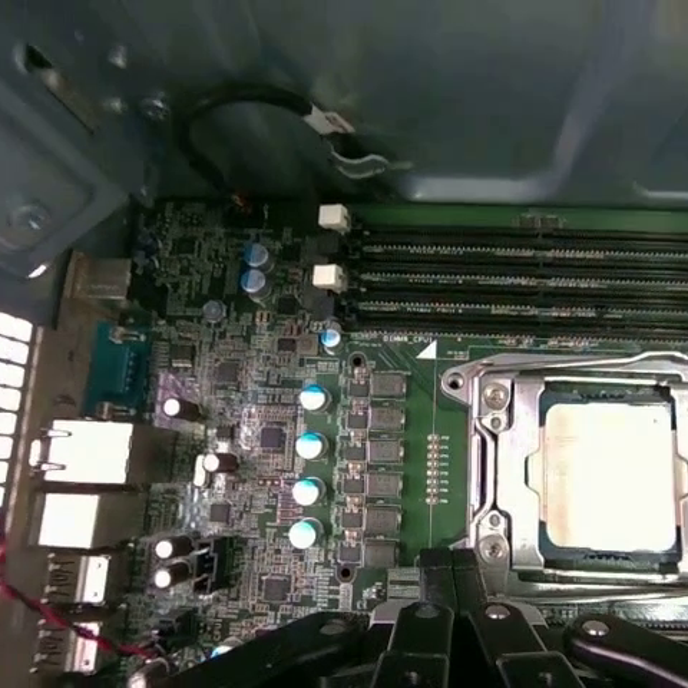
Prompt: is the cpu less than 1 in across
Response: No

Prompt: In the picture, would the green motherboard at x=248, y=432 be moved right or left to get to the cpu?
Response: right

